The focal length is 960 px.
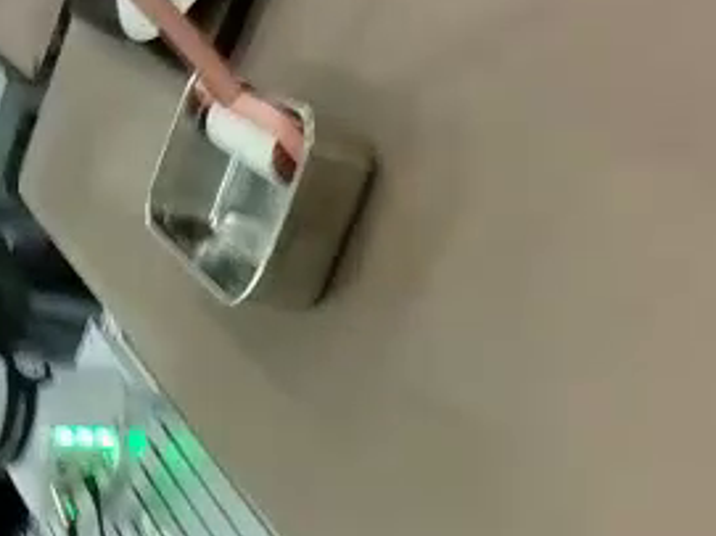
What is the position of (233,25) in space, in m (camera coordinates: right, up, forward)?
(-0.096, 0.195, 0.743)

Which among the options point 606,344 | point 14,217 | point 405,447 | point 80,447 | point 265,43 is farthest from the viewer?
point 14,217

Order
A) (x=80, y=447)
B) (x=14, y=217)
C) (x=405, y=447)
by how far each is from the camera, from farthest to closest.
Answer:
(x=14, y=217) → (x=80, y=447) → (x=405, y=447)

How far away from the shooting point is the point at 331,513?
1.752ft

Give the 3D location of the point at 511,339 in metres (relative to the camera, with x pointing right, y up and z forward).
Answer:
(0.075, -0.034, 0.461)

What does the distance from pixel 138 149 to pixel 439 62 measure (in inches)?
15.56

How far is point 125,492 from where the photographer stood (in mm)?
1039

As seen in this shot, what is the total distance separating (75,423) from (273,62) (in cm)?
52.7

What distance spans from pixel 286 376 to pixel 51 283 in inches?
67.66

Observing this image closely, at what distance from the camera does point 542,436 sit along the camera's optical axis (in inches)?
17.02

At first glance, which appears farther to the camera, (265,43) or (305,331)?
(265,43)

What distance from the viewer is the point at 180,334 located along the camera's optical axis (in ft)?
2.362

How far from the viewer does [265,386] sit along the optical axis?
61.6 cm

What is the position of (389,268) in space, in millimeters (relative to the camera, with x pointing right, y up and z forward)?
(18, 0, 544)

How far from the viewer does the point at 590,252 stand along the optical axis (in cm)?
43.5

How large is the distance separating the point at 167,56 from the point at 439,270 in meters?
0.422

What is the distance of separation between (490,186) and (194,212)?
0.907 ft

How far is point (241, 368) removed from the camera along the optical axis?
64.3 centimetres

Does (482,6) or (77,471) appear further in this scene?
(77,471)

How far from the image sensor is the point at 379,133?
1.900 ft

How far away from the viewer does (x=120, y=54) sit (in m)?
0.955

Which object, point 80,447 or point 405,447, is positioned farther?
point 80,447

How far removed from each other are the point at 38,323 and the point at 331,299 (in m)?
1.766
